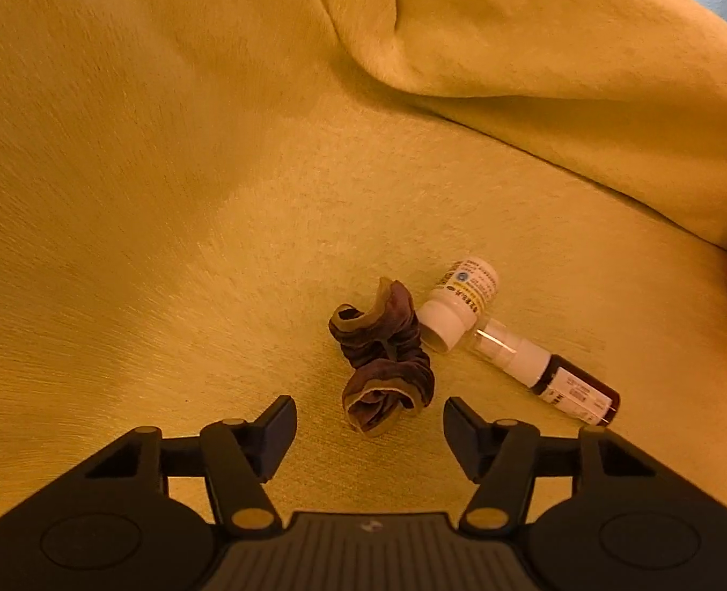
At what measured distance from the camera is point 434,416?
0.20 meters

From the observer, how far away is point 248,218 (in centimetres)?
24.2

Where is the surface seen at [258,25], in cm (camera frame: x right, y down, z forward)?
(-6.2, -16.1, 19.7)

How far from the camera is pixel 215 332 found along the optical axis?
211mm

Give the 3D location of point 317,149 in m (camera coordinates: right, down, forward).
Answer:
(-0.032, -0.102, 0.271)

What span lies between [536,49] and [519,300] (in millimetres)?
171

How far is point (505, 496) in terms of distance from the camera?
0.218 feet

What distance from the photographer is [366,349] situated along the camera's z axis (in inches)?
7.03

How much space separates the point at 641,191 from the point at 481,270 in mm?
181

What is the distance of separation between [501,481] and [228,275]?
0.19 m

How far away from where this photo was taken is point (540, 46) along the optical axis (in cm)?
21.6

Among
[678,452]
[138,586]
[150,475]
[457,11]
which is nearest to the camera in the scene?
[138,586]

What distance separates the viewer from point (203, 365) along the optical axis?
0.20 metres

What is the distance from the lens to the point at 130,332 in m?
0.19

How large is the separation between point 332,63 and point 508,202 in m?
0.17

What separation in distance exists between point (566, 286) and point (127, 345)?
0.26 metres

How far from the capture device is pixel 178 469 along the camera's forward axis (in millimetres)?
85

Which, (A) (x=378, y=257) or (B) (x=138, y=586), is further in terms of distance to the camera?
(A) (x=378, y=257)

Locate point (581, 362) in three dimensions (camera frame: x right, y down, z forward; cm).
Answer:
(12.6, 3.7, 20.9)

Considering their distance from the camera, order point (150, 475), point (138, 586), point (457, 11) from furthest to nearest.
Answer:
point (457, 11) > point (150, 475) > point (138, 586)

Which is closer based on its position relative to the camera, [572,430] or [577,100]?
[572,430]

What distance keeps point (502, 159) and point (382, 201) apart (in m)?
0.10

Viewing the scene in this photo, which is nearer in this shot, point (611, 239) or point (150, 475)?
point (150, 475)
